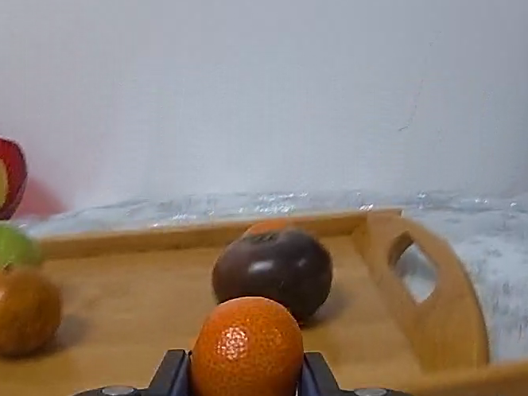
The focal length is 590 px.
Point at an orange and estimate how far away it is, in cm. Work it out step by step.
Pixel: (250, 347)
Endpoints: (191, 361), (302, 361)
Span in pixels = 302 - 191 = 111 px
True span ~ 2.6 cm
Depth = focal length * true span / span in pixels = 590 * 2.6 / 111 = 13.8 cm
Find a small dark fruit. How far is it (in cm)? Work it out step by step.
Pixel: (285, 264)
Endpoints: (220, 255), (331, 283)
Span in pixels = sqrt((331 - 220)**2 + (283 - 255)**2) = 114 px
True span ~ 6.2 cm
Depth = focal length * true span / span in pixels = 590 * 6.2 / 114 = 32.1 cm
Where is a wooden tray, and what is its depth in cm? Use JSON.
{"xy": [134, 289], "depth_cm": 39.2}
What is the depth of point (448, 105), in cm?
74.4
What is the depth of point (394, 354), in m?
0.279
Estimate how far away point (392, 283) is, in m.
0.347
